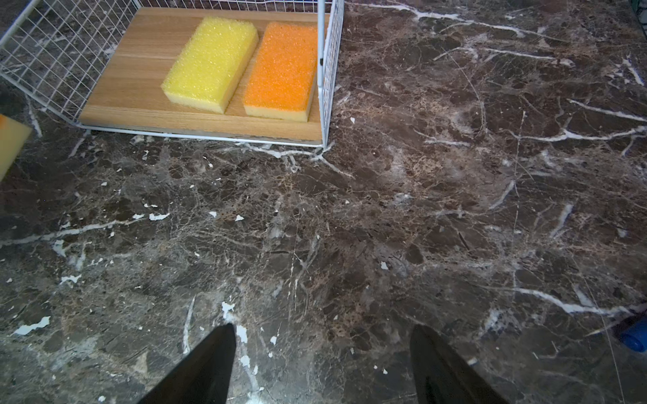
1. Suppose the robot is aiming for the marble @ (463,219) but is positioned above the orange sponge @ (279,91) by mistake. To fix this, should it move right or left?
right
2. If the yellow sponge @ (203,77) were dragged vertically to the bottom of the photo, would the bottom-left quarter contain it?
yes
